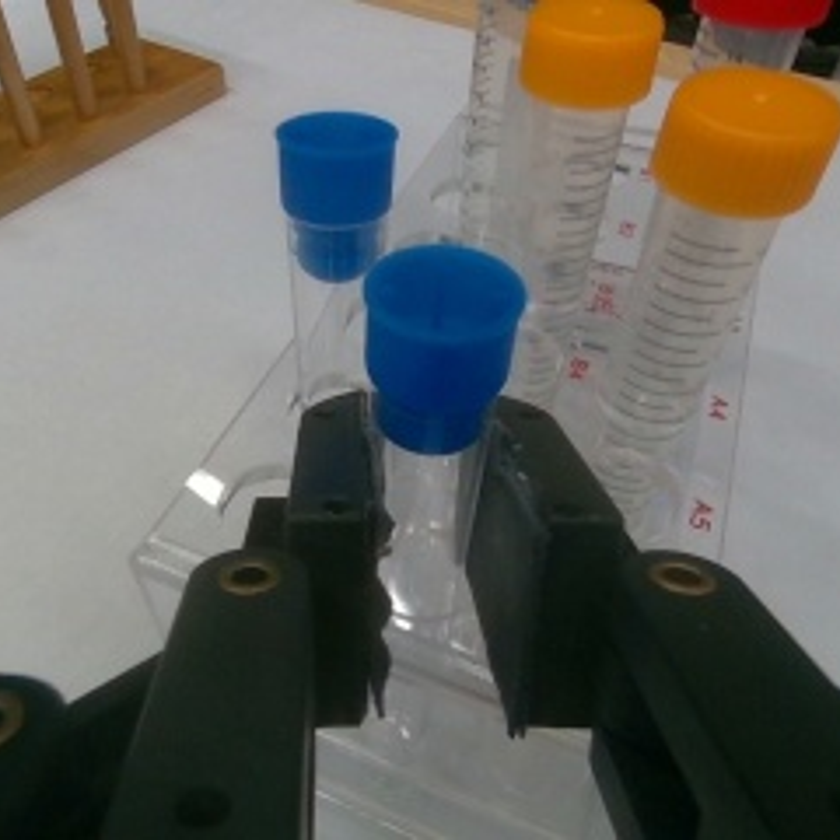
- Tell me how long the blue cap at x=446, y=295 is, end to end.
Options: 2.0 cm | 3.0 cm
- 2.0 cm
- I'm about to grab the blue cap at x=446, y=295. How wide is it?
- 1.2 cm
- So how far away from us is the blue cap at x=446, y=295 in this picture?
Options: 10.6 cm | 6.7 cm | 4.2 cm | 2.6 cm
- 6.7 cm
